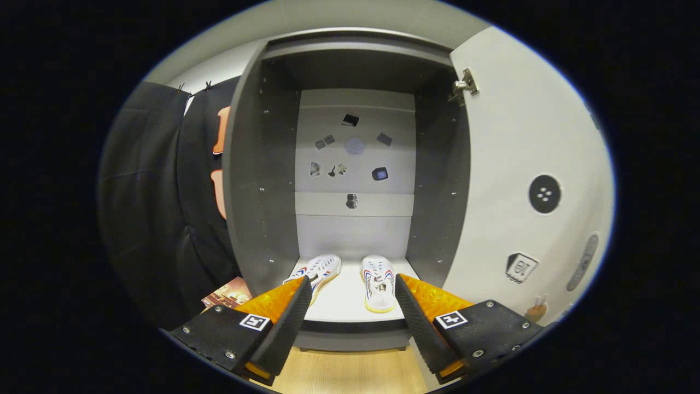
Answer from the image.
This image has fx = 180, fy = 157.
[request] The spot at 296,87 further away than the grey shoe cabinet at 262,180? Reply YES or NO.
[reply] YES
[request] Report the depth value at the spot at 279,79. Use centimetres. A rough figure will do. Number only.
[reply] 26
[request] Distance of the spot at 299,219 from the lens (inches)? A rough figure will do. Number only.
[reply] 20
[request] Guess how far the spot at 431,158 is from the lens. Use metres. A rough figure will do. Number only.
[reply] 0.38
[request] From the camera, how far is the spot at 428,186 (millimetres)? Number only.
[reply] 404
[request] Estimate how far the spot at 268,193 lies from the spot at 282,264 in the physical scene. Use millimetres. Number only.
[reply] 188
